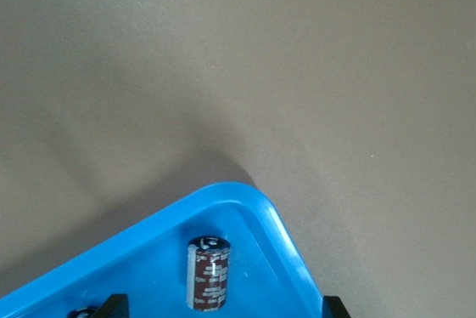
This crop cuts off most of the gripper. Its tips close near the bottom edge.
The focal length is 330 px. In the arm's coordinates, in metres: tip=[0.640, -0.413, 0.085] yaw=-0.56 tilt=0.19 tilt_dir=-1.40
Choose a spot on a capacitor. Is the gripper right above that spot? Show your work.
Capacitor: pixel (208, 273)
Spot straight below the gripper: (219, 262)
Offset right in the picture ≈ -0.008 m
Offset up in the picture ≈ -0.008 m
Picture right, in the arm's axes = (cos(yaw), sin(yaw)) = (cos(-0.56), sin(-0.56)) = (0.847, -0.531)
Picture up, in the arm's axes = (-sin(yaw), cos(yaw)) = (0.531, 0.847)
Move = offset right × picture right + offset up × picture up = -0.008 × (0.847, -0.531) + (-0.008) × (0.531, 0.847) = (-0.011, -0.003) m
New position = tip + move = (0.640, -0.413) + (-0.011, -0.003) = (0.629, -0.416) m
Distance to move = √((-0.011)² + (-0.003)²) = 0.011 m
Lined up (within 0.02 m)? 0.011 < 0.02, so yes
